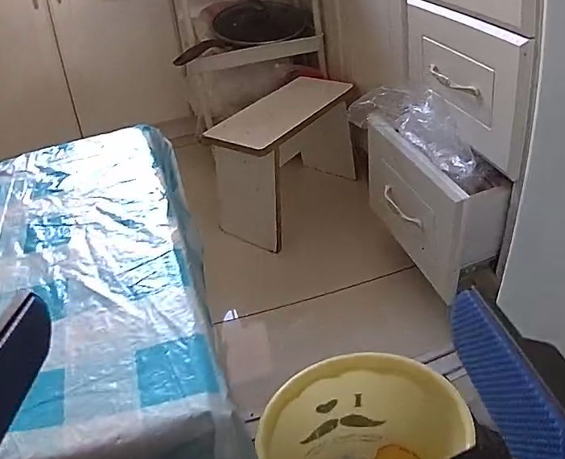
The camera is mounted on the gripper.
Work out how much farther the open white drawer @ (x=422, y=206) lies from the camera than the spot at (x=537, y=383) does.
0.730 m
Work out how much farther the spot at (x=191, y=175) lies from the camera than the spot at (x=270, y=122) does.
0.370 m
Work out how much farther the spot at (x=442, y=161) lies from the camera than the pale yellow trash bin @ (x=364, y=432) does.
0.145 m
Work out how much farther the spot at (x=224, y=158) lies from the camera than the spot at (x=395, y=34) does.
0.139 m
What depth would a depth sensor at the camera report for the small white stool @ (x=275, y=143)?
0.971 m
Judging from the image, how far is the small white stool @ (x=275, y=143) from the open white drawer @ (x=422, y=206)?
0.325 m
